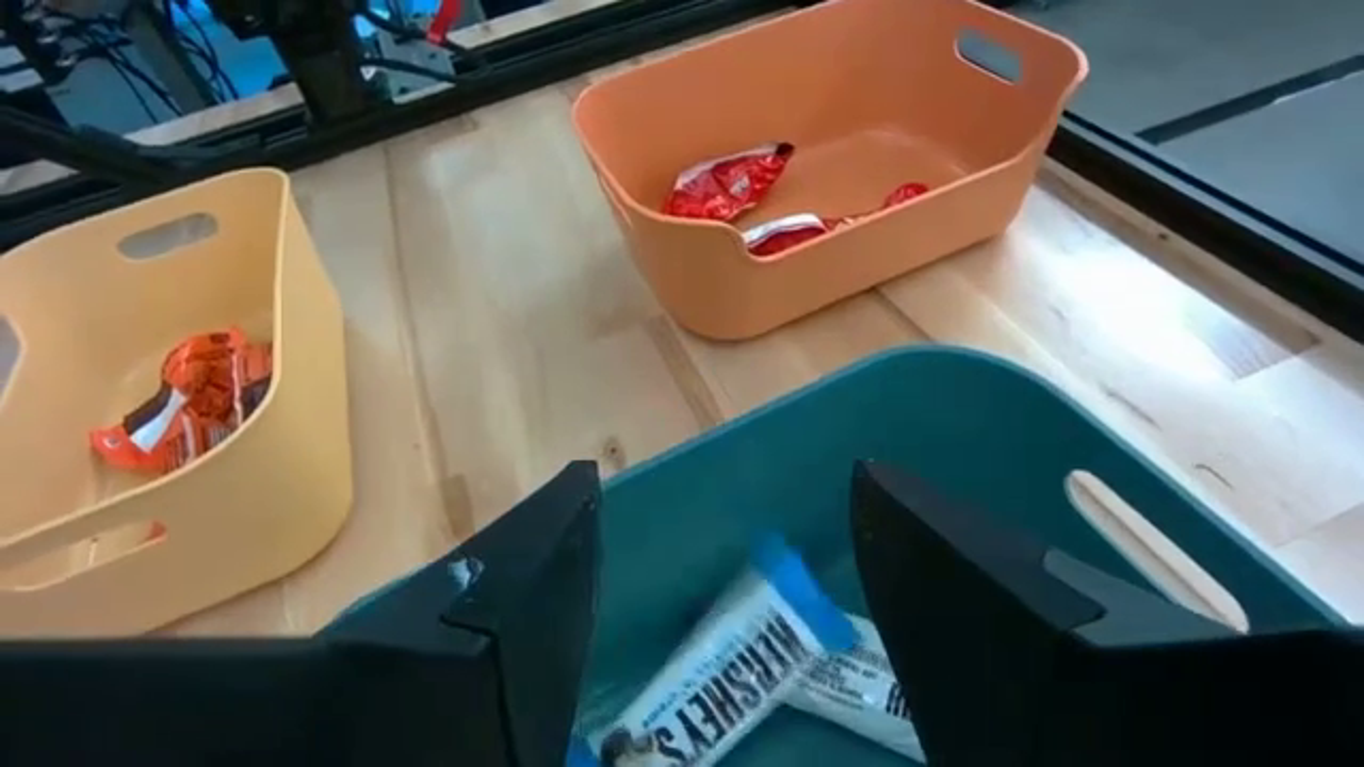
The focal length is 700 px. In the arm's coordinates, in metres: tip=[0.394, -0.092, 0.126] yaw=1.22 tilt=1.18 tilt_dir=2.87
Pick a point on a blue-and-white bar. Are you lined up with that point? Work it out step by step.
Blue-and-white bar: at (744, 661)
Where the gripper would land, going straight down: (796, 764)
Offset right in the image ≈ -0.011 m
Offset up in the image ≈ 0.019 m
Image right, in the arm's axes = (cos(yaw), sin(yaw)) = (cos(1.22), sin(1.22)) = (0.344, 0.939)
Image up, in the arm's axes = (-sin(yaw), cos(yaw)) = (-0.939, 0.344)
Move = offset right × image right + offset up × image up = -0.011 × (0.344, 0.939) + 0.019 × (-0.939, 0.344) = (-0.022, -0.004) m
Goal = tip + move = (0.394, -0.092) + (-0.022, -0.004) = (0.372, -0.096) m
Length of the move = √((-0.022)² + (-0.004)²) = 0.022 m
Lined up (within 0.02 m)? 0.022 ≥ 0.02, so no
